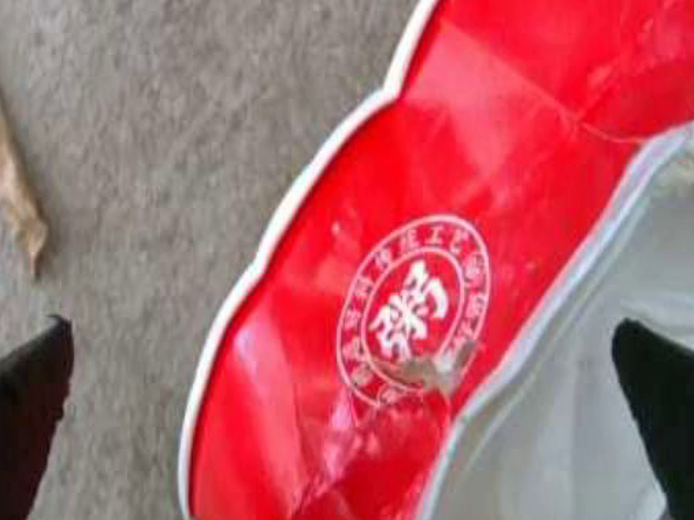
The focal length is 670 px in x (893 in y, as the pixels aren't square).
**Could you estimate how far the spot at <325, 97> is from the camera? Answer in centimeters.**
22.3 centimeters

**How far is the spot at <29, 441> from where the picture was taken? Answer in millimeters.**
101 millimeters

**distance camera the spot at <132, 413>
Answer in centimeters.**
22.5 centimeters

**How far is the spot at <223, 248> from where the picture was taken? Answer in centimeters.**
22.5 centimeters

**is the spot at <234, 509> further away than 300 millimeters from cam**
no

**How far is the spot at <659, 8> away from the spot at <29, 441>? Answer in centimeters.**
12.8 centimeters

